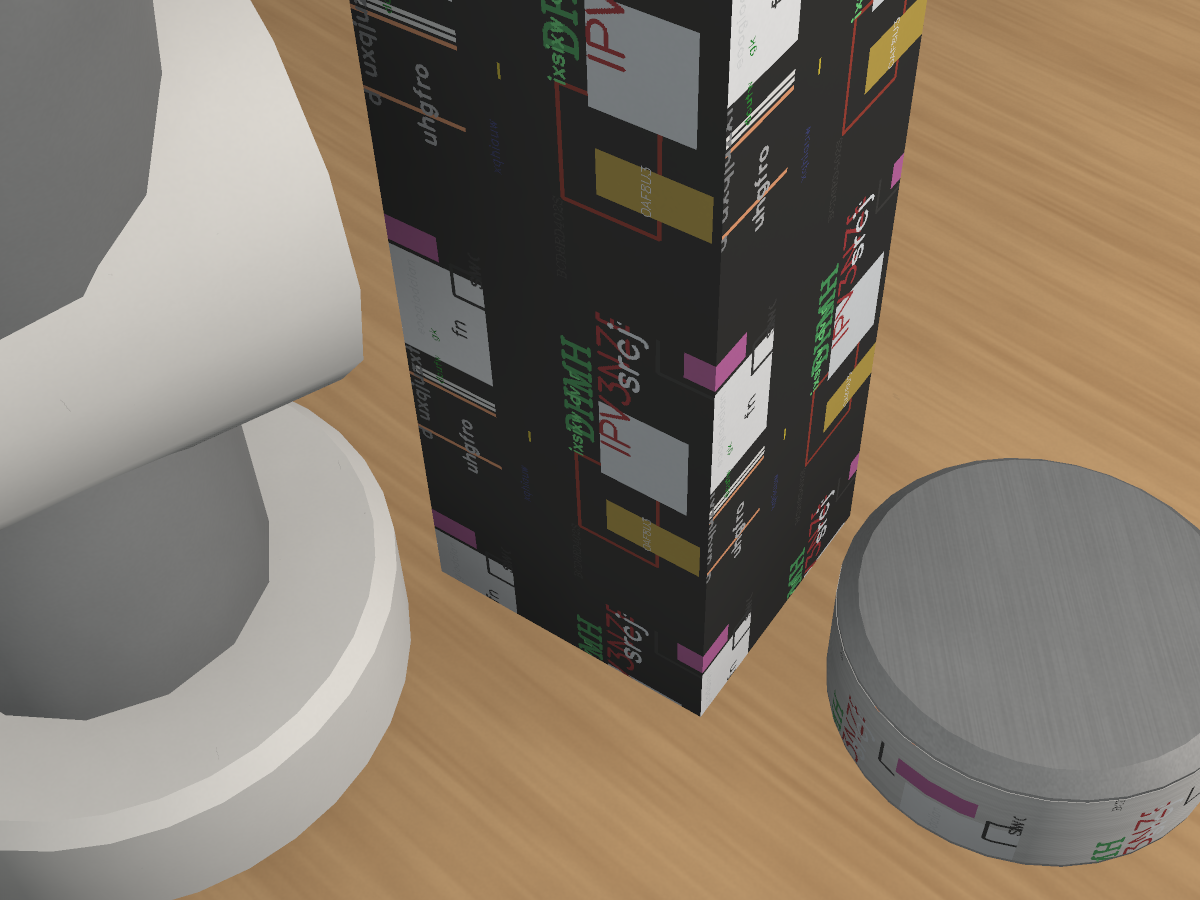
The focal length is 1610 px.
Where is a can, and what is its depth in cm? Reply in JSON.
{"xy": [1023, 660], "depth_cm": 31.8}
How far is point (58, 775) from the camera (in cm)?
30.6
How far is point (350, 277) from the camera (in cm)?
25.8
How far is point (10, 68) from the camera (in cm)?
18.4
